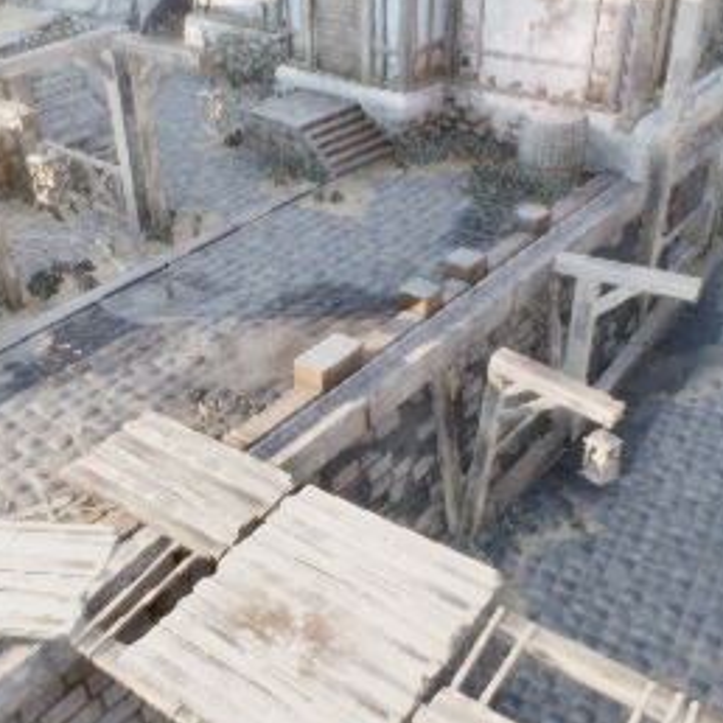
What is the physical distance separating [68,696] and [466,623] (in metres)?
3.60

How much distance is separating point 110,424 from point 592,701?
6.37 m

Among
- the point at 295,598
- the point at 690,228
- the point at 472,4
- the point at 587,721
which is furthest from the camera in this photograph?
the point at 690,228

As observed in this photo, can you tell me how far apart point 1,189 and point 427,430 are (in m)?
8.59

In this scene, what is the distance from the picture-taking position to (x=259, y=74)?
1968cm

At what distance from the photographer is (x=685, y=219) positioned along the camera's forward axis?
16.4m

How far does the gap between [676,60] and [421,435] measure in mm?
6804

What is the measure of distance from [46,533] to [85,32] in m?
7.68

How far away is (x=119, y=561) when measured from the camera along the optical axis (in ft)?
25.5

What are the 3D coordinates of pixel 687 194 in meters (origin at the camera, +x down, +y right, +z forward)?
(-3.06, 5.81, 17.19)

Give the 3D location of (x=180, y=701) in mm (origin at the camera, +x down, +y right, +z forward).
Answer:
(2538, -1380, 6627)

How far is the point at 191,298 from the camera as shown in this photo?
39.3 ft

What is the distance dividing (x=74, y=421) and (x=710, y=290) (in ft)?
39.9

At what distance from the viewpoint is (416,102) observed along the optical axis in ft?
51.6

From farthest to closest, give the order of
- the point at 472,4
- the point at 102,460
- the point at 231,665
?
the point at 472,4, the point at 102,460, the point at 231,665

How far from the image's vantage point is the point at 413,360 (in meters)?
10.6

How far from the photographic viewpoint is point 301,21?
1663 cm

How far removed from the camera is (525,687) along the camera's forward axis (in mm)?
10931

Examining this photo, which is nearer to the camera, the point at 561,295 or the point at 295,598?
the point at 295,598

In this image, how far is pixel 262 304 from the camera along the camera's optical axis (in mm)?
11830

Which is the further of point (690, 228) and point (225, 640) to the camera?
point (690, 228)

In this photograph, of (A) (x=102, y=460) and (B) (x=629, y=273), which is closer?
(A) (x=102, y=460)

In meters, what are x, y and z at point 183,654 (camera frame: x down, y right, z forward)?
(2.28, -1.42, 6.93)
